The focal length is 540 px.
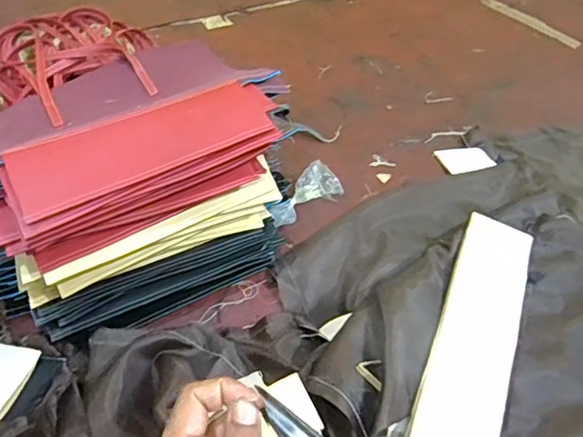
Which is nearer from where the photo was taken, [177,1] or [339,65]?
[339,65]

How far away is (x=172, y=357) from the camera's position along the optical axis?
64.0 cm

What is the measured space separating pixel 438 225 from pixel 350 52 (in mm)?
648

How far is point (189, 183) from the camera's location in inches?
25.26

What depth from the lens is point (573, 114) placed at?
3.870ft

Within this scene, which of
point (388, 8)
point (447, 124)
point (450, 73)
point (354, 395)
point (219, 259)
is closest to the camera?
point (354, 395)

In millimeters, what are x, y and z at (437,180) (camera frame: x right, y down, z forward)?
(244, -68, 961)

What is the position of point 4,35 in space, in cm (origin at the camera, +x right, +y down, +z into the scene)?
(-51.8, -33.2, 89.3)

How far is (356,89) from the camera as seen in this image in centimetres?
121.8

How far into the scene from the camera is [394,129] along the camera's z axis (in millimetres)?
1101

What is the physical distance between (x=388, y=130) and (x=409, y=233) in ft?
1.083

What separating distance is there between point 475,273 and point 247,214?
0.298 meters

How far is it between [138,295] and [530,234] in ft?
1.704

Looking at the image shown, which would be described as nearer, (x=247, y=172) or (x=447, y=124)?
(x=247, y=172)

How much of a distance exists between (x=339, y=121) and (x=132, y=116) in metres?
0.557

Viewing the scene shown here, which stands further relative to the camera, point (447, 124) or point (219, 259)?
point (447, 124)

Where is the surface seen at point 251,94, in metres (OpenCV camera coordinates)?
(-0.051, -0.157, 0.671)

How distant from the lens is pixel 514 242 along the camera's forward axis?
751 millimetres

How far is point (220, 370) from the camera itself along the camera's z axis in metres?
0.654

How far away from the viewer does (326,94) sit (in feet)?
3.936

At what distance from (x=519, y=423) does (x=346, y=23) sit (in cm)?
114.7

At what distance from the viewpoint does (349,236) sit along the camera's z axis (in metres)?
0.821

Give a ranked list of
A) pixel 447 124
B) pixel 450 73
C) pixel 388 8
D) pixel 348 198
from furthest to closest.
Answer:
pixel 388 8, pixel 450 73, pixel 447 124, pixel 348 198
